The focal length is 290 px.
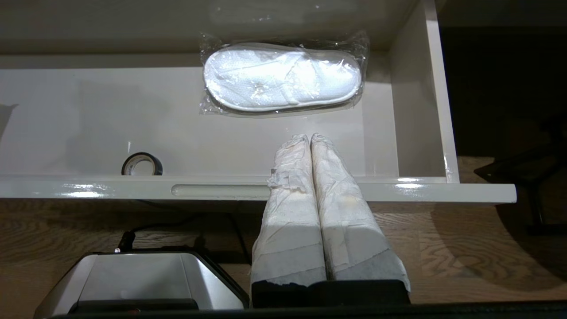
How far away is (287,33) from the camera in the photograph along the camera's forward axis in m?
0.491

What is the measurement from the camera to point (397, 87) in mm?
504

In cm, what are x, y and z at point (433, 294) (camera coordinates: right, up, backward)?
(41.0, -38.0, -80.5)

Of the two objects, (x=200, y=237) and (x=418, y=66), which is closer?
(x=418, y=66)

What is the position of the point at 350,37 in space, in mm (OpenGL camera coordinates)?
(107, 209, -492)

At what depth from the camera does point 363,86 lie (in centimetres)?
52.6

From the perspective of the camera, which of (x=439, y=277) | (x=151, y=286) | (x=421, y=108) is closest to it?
(x=421, y=108)

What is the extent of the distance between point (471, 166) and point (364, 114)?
57.6 cm

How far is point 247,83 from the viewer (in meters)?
0.499

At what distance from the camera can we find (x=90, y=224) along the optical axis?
2.906 feet

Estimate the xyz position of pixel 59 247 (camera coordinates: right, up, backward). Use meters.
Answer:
(-0.703, -0.271, -0.875)

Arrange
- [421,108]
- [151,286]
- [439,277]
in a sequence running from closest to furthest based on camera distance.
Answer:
[421,108] < [151,286] < [439,277]

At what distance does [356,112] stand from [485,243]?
25.51 inches

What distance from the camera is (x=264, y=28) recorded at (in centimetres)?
48.1

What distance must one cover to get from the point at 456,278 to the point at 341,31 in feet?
2.469

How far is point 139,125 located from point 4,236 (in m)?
0.761

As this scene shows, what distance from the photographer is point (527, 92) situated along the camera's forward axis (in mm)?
947

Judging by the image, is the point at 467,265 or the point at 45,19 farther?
the point at 467,265

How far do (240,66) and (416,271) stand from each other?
729mm

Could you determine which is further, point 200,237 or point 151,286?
point 200,237

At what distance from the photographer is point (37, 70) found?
54.4cm

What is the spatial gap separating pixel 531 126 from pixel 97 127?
1.196 m

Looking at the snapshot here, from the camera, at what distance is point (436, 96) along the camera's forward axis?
1.217 feet
